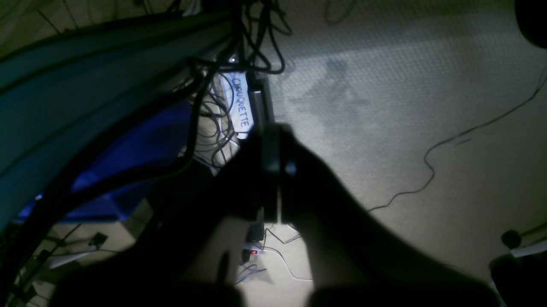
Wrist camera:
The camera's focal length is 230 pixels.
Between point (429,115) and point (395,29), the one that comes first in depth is point (395,29).
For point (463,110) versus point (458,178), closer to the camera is point (463,110).
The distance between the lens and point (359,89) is 50 centimetres.
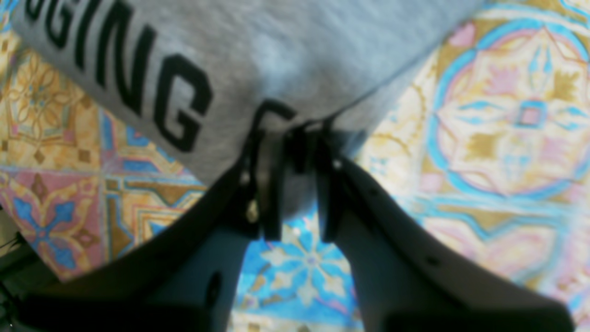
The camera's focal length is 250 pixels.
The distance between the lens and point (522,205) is 13 centimetres.
